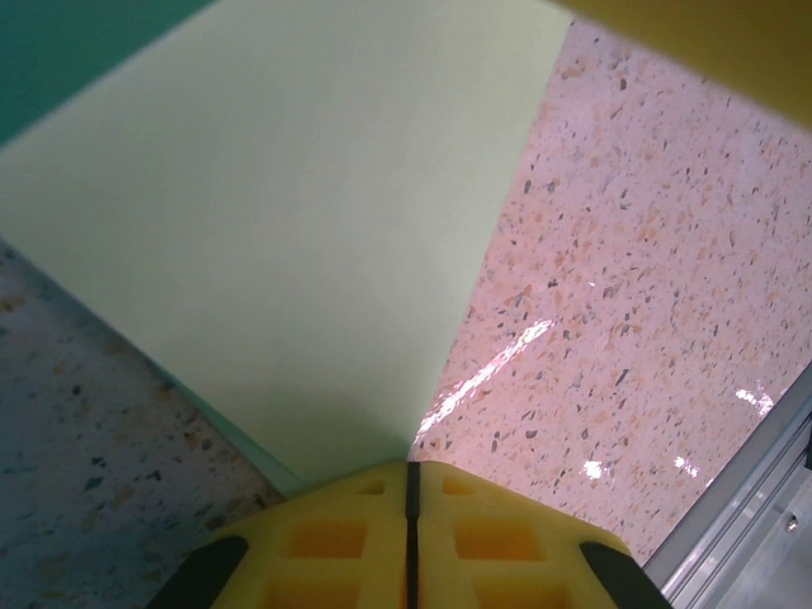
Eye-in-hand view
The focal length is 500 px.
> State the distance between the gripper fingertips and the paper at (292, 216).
The gap is 6 centimeters.
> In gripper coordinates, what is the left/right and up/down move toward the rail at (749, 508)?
Shift 16 centimeters to the right and 12 centimeters down.
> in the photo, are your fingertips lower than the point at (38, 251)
Yes.
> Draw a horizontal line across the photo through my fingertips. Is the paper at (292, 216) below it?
No.
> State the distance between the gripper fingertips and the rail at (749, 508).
The gap is 23 centimeters.
